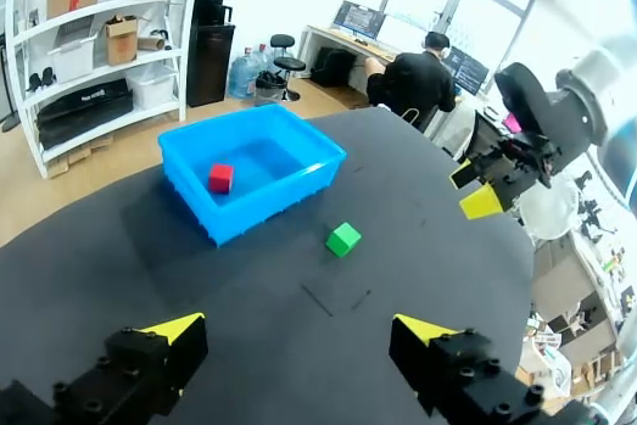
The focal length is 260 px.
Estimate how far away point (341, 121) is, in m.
0.60
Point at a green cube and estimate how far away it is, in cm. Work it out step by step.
Position in the image: (344, 238)
Opposite edges: (332, 250), (354, 229)
Apparent size = √((354 - 332)² + (250 - 229)²) = 30 px
Actual size ≈ 4.0 cm
Depth = focal length × actual size / apparent size = 260 × 4.0 / 30 = 34.7 cm
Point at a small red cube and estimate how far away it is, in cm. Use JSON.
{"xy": [219, 182], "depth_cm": 33.4}
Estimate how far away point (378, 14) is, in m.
2.04
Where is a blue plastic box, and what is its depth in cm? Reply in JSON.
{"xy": [284, 161], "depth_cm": 43.1}
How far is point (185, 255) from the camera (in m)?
0.28
